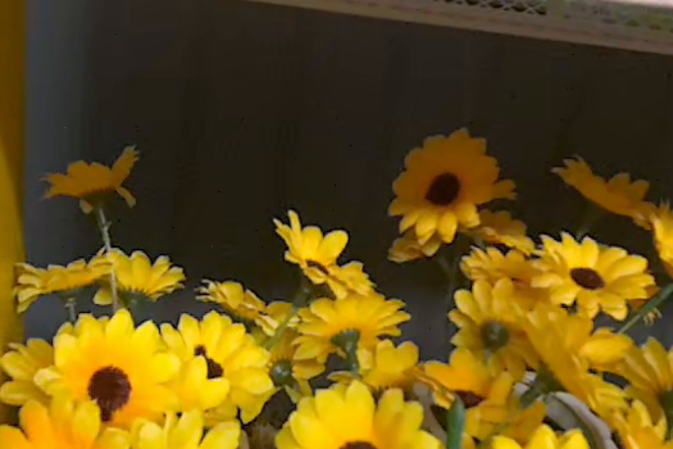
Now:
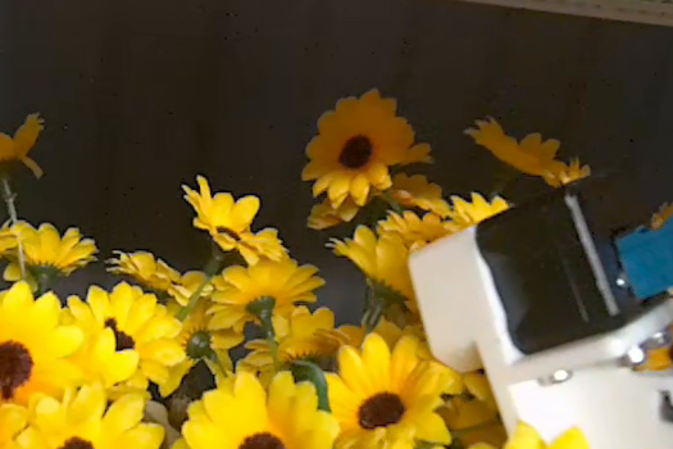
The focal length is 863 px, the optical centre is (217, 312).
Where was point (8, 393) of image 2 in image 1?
[109, 416]
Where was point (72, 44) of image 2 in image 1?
[158, 74]
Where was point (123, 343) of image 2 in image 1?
[214, 370]
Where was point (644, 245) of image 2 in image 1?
moved
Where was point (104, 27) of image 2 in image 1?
[189, 58]
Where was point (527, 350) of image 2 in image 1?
moved
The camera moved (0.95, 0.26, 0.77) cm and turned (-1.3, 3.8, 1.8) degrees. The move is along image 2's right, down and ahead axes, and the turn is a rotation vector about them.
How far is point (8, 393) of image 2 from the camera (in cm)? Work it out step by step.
Same point in image 1: (109, 416)
Lens distortion: small, but non-square pixels can throw off triangulation
Depth by eye ~ 21.9 cm
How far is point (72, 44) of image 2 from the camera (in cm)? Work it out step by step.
Same point in image 1: (158, 74)
Lens distortion: small, but non-square pixels can throw off triangulation
Depth by eye ~ 46.1 cm
